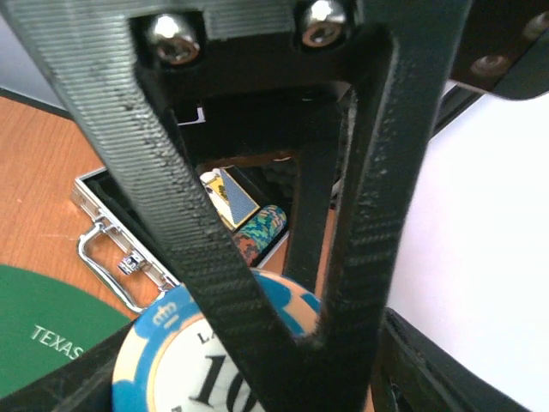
> Give me the range from the camera to the spot at (371,221). [mm] Reply in plain English.
Along the camera's viewing axis, the spot at (371,221) is 52 mm out.
> Give me the range from the camera to the spot at (436,252). [mm] Reply in plain English.
Along the camera's viewing axis, the spot at (436,252) is 506 mm out.
> Give me the range from the camera to the spot at (21,341). [mm] Reply in plain English.
Along the camera's viewing axis, the spot at (21,341) is 265 mm out.
> Give me the range from the camera to the spot at (394,97). [mm] Reply in plain English.
Along the camera's viewing axis, the spot at (394,97) is 50 mm out.
> Give me the range from the camera to the spot at (21,106). [mm] Reply in plain English.
Along the camera's viewing axis, the spot at (21,106) is 388 mm out.
